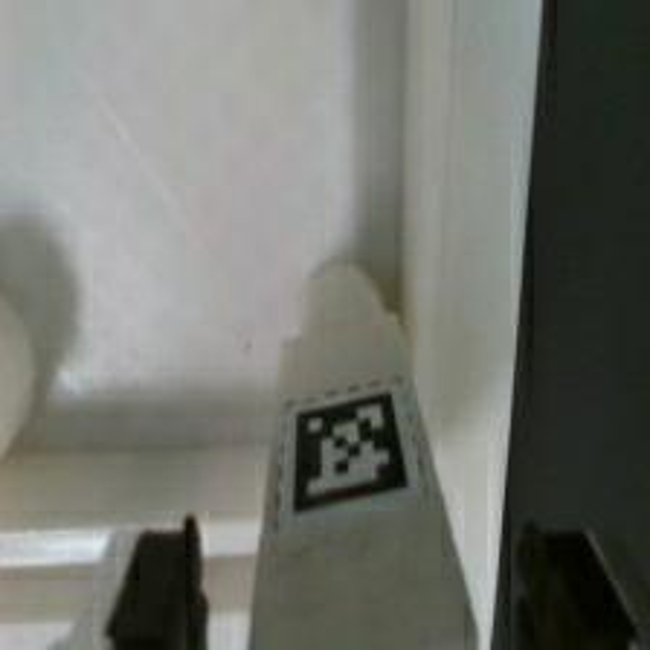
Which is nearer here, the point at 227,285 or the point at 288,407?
the point at 288,407

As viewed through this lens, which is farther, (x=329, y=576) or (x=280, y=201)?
(x=280, y=201)

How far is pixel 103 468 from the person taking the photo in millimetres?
151

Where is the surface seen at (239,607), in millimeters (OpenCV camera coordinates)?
(-28, 51, 143)

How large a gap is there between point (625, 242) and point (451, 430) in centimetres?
7.3

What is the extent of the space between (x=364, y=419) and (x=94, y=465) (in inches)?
4.05

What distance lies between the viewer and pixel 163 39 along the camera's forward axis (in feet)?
0.43

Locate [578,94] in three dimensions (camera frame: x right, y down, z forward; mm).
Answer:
(76, -39, 141)

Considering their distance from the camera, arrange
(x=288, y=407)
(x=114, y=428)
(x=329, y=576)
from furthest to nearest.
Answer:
(x=114, y=428) → (x=288, y=407) → (x=329, y=576)

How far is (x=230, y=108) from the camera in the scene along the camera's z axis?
137mm

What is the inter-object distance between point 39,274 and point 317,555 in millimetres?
115

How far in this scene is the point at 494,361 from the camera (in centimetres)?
12.6

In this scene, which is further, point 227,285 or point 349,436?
point 227,285

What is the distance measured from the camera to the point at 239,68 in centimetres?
13.5

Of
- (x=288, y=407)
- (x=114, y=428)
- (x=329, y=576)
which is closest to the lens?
(x=329, y=576)

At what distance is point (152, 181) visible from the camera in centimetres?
14.0

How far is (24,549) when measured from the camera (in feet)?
0.44

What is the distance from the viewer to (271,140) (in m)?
0.14

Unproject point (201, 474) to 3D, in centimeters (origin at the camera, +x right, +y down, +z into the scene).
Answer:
(-4.1, 2.8, 14.8)

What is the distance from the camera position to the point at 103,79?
134 millimetres

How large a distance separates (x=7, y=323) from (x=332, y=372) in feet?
0.35

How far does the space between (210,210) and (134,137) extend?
2.4 cm
